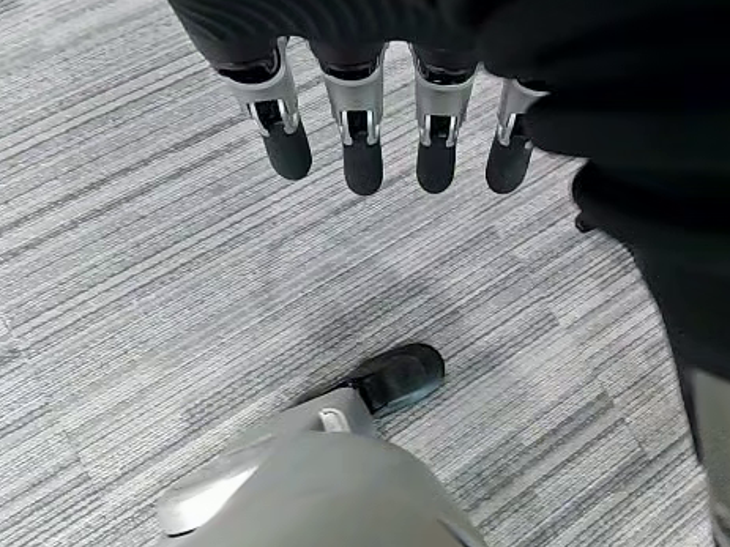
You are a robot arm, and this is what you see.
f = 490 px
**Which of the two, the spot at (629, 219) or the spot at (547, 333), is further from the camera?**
It's the spot at (547, 333).

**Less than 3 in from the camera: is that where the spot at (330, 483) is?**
no

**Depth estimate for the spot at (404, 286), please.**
That's 22.4 in.

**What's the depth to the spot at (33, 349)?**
Roughly 21.1 in from the viewpoint.

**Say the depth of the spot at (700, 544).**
Close to 21.1 in.

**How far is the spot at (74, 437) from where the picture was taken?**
It's roughly 20.6 in from the lens.

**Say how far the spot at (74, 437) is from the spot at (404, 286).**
I'd say 14.9 in.

